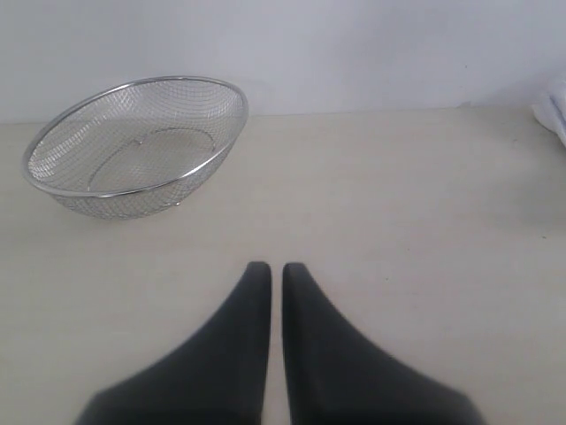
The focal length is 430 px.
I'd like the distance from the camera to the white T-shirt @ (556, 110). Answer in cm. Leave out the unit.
61.2
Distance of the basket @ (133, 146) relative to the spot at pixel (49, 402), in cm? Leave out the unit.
35.7
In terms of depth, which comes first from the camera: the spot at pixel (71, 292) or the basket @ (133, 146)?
spot at pixel (71, 292)
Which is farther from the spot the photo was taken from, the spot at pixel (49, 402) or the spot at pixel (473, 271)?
spot at pixel (473, 271)
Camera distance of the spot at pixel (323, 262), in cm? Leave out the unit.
40.1
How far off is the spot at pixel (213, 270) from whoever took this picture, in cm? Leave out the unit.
39.3
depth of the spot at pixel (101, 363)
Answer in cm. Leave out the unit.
31.5
